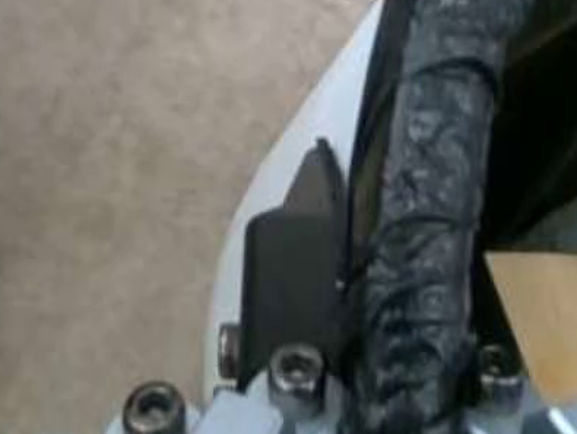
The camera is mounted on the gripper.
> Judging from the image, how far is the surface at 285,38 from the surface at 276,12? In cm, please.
1.8
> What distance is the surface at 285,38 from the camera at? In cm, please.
51.7
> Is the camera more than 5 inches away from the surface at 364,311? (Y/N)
N.
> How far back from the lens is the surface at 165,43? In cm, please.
48.9
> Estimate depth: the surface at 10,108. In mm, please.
445
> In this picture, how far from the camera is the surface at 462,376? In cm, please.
9.9
